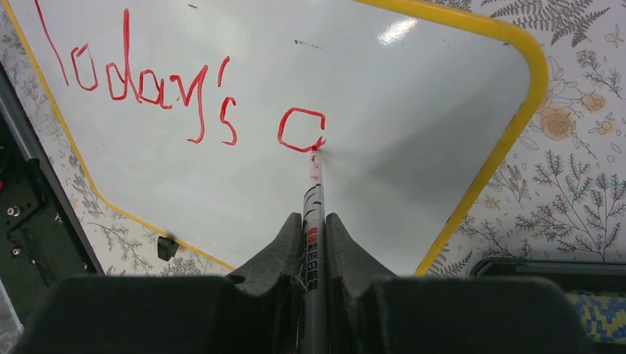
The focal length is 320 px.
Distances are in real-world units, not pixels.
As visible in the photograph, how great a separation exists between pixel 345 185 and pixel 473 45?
0.337 ft

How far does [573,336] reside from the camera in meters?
0.029

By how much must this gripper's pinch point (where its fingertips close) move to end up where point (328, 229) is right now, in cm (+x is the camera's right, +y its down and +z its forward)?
(0.5, 0.0, -2.9)

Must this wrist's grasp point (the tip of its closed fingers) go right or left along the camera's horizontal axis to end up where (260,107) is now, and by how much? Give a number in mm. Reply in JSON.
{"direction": "left", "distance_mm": 33}

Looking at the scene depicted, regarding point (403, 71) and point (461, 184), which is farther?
point (461, 184)

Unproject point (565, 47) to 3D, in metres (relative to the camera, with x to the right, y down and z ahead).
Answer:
(0.250, -0.134, 0.317)

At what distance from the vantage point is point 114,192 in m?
0.344

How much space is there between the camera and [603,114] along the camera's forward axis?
30.6cm

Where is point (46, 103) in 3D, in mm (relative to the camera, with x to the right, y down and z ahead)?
(-379, -108, 442)

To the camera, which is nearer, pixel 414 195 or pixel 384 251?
pixel 414 195

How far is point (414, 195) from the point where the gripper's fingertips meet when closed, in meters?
0.065

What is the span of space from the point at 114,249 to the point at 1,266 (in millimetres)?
174

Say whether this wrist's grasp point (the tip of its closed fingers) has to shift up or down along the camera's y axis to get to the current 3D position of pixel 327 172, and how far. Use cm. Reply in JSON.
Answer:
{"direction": "up", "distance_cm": 2.4}

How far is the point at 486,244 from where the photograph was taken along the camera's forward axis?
1.040 ft

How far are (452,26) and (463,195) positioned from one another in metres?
0.085

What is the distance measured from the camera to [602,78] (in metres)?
0.309

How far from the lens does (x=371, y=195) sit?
0.194 m

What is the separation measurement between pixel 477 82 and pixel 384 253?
0.425ft

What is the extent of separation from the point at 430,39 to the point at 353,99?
0.045 meters

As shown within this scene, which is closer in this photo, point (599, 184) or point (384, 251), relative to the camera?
point (384, 251)

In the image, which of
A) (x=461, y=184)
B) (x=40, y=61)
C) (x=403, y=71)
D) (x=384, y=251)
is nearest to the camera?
(x=403, y=71)

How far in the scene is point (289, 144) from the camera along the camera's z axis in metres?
0.197

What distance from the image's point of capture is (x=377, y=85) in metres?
0.152

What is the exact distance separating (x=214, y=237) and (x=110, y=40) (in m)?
0.185

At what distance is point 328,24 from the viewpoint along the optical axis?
14.6 centimetres

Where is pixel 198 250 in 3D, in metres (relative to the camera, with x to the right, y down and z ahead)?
(-0.129, 0.076, 0.349)

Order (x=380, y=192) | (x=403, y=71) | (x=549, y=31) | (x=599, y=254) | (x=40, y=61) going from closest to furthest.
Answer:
(x=403, y=71) < (x=380, y=192) < (x=40, y=61) < (x=599, y=254) < (x=549, y=31)
